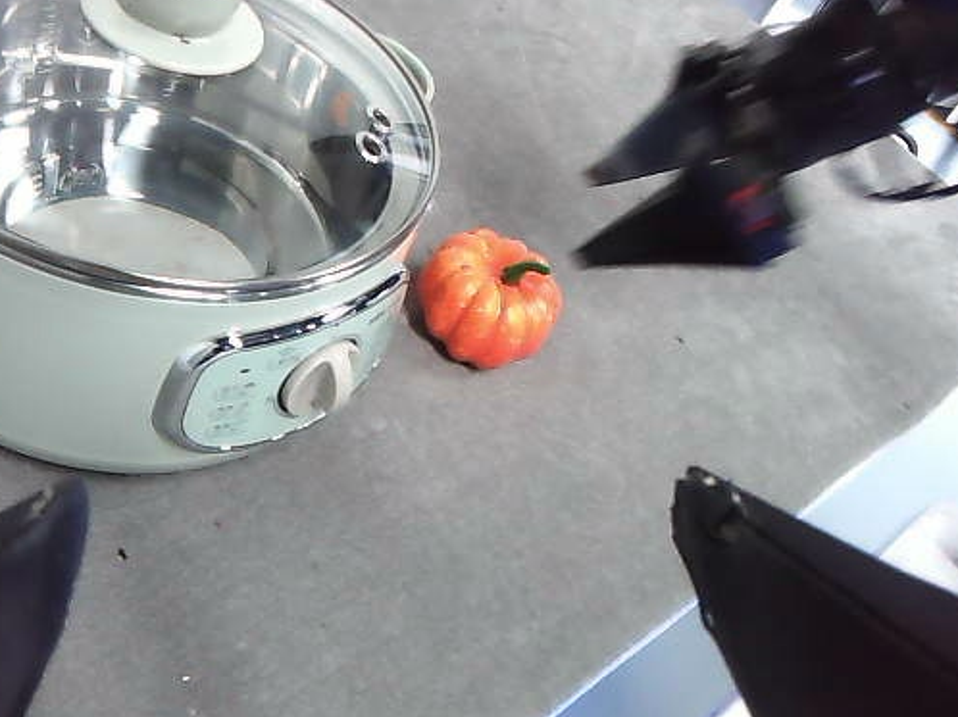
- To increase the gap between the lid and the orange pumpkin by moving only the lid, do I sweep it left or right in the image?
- left
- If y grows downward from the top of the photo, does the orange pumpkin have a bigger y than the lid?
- yes
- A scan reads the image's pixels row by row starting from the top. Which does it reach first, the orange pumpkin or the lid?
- the lid
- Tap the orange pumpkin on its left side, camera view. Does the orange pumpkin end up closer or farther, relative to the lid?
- farther
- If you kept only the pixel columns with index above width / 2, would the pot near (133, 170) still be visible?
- no
